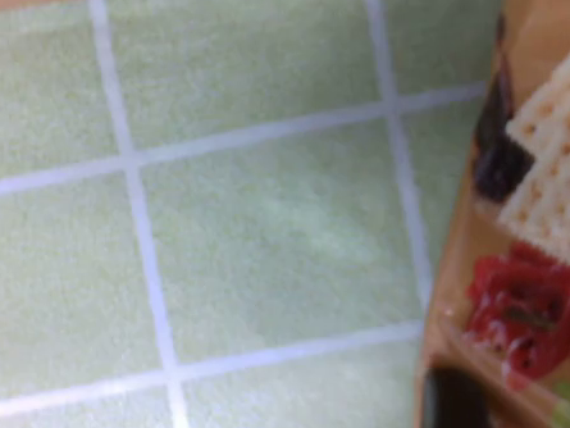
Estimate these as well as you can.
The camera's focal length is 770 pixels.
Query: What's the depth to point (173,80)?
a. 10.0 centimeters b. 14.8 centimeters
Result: b. 14.8 centimeters
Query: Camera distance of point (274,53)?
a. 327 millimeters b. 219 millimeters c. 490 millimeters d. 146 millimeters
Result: d. 146 millimeters
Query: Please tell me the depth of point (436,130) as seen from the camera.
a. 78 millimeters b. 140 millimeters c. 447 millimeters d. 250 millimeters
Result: b. 140 millimeters
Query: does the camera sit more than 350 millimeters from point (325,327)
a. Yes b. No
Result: b. No
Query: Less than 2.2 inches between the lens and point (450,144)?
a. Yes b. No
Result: b. No
